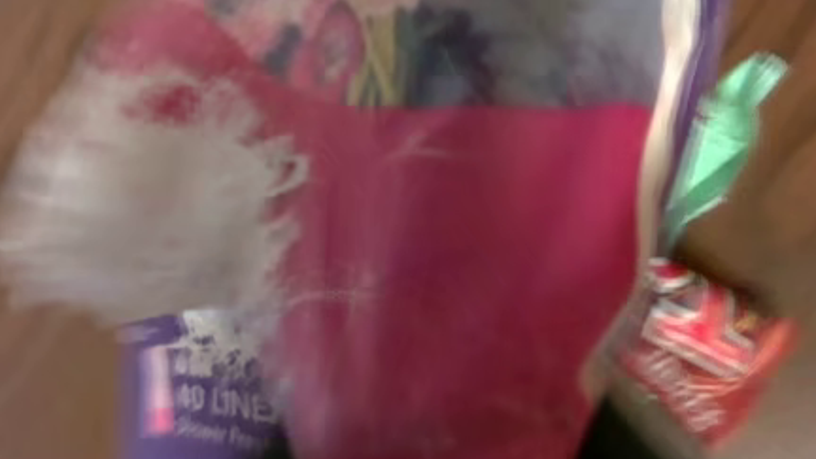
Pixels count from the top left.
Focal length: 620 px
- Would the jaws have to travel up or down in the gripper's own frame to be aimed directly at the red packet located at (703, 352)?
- Down
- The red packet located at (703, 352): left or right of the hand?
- Right
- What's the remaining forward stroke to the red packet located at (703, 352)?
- 70 millimeters
